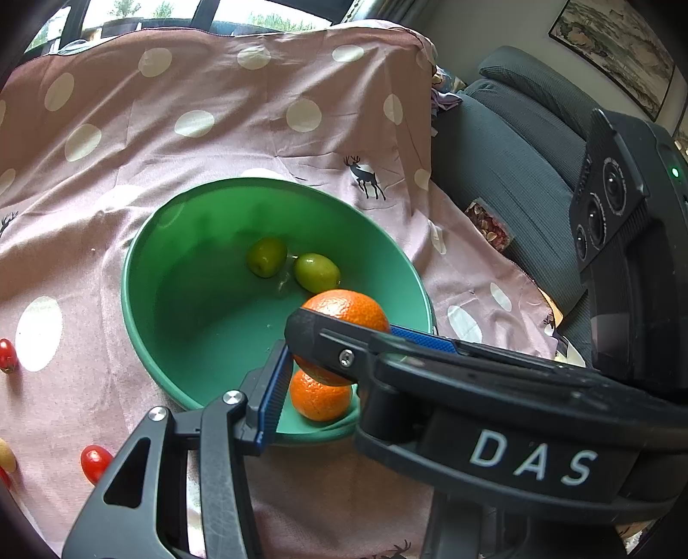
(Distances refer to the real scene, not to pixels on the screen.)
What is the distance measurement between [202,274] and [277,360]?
0.477 feet

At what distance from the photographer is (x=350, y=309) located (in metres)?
0.119

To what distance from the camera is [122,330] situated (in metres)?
0.129

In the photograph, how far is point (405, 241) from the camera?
408 mm

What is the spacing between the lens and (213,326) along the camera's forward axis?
0.612 ft

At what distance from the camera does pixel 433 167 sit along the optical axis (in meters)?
0.596

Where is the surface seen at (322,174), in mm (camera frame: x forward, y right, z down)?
(419, -37, -181)

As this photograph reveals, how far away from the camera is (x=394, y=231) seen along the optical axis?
414 mm

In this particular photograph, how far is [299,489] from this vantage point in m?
0.134

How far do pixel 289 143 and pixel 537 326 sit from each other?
609mm

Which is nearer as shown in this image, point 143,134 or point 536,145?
point 143,134

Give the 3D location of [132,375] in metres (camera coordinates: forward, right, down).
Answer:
(0.117, -0.132, 0.058)

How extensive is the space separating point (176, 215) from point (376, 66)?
1.651 feet

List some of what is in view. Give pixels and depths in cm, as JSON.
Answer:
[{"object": "bowl", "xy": [142, 253], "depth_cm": 12.5}, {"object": "grey sofa", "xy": [516, 141], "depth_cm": 56.1}, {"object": "pink polka-dot cloth", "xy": [193, 107], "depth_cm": 32.0}]

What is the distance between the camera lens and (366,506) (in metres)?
0.139

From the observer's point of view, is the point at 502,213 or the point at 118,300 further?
the point at 502,213

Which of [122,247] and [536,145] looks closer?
[122,247]

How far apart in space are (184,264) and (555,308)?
26.20 inches
